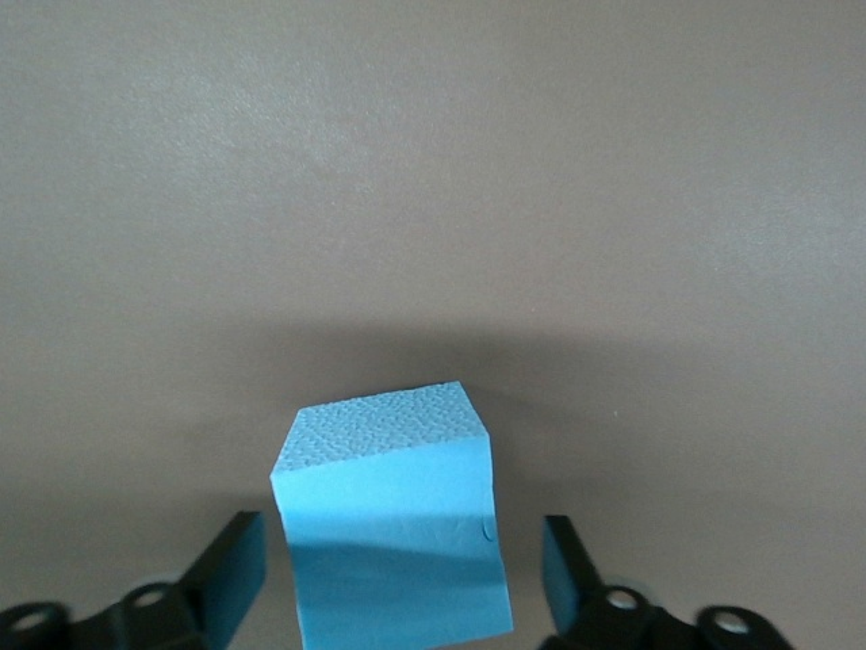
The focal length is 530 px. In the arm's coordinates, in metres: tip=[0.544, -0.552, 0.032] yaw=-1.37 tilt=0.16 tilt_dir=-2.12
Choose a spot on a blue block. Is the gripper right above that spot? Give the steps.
Blue block: at (391, 528)
Going straight down, the gripper lands at: (404, 529)
Offset right in the image: about -0.003 m
Offset up in the image: about 0.014 m
Image right, in the arm's axes = (cos(yaw), sin(yaw)) = (cos(-1.37), sin(-1.37)) = (0.199, -0.980)
Image up, in the arm's axes = (-sin(yaw), cos(yaw)) = (0.980, 0.199)
Move = offset right * image right + offset up * image up = -0.003 * (0.199, -0.980) + 0.014 * (0.980, 0.199) = (0.013, 0.006) m
Goal = tip + move = (0.544, -0.552) + (0.013, 0.006) = (0.557, -0.546) m
Length of the move = sqrt(0.013^2 + 0.006^2) = 0.014 m
Lined up (within 0.02 m)? 0.014 < 0.02, so yes
